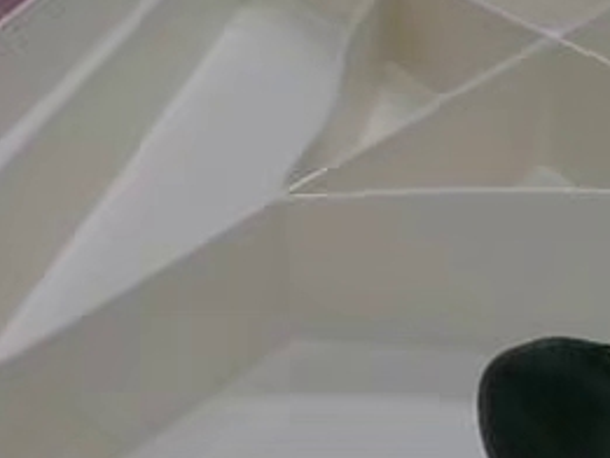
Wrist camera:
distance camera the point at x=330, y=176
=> Approx. 17.3 centimetres.
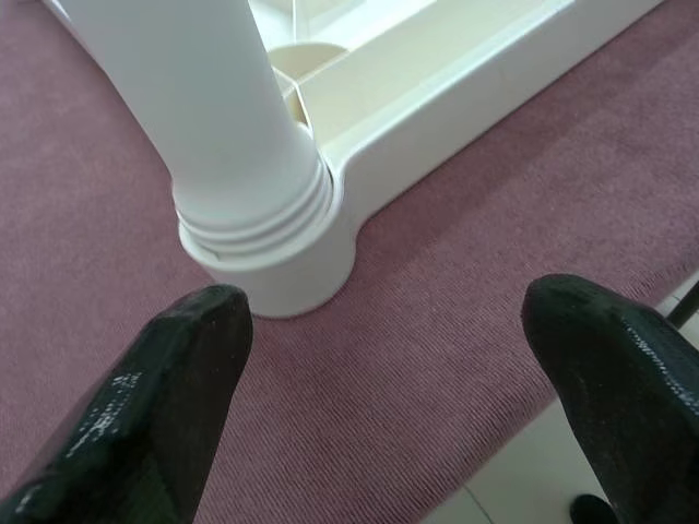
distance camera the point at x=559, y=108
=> Approx. 21.7 centimetres.
